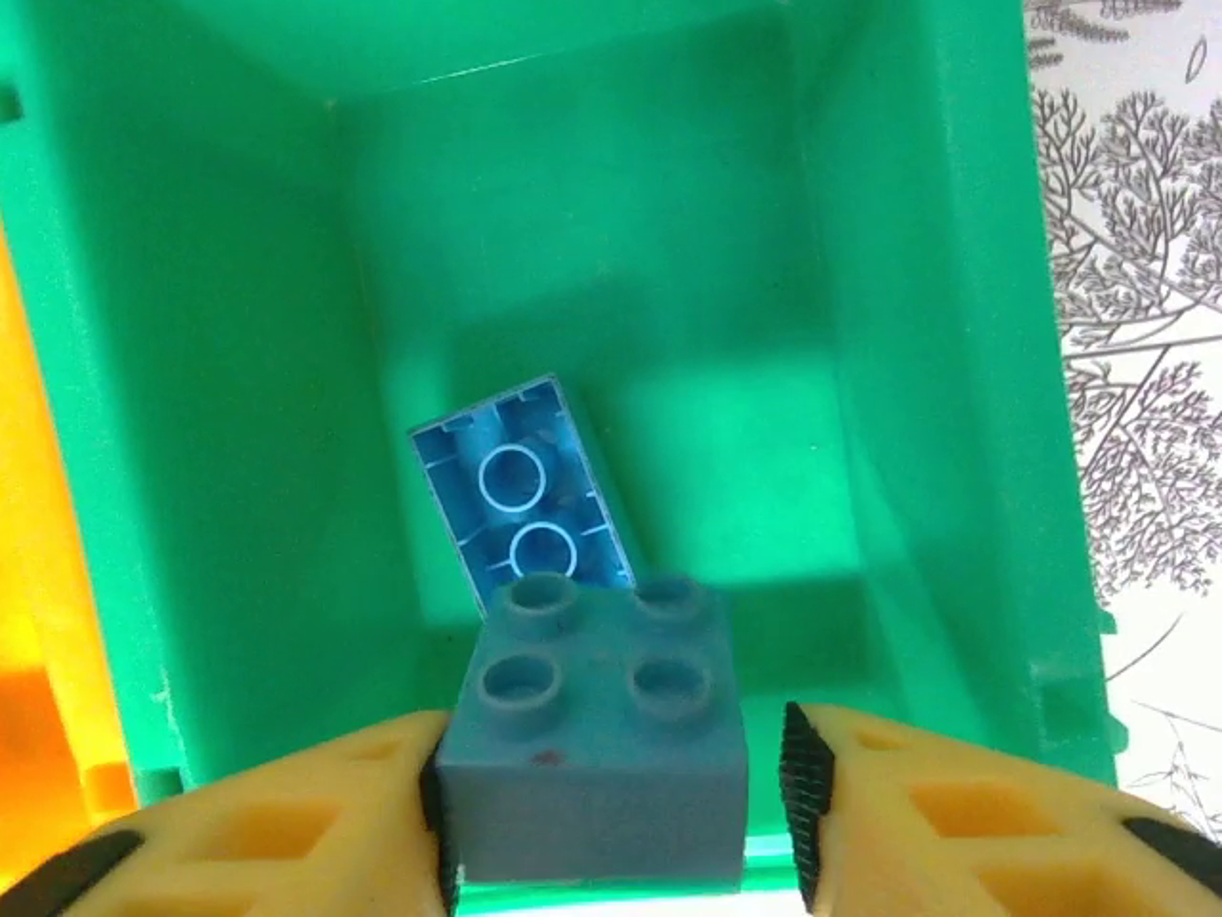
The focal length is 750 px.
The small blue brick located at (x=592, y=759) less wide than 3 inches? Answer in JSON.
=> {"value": true}
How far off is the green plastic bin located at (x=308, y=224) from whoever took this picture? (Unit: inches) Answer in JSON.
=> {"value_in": 5.8}
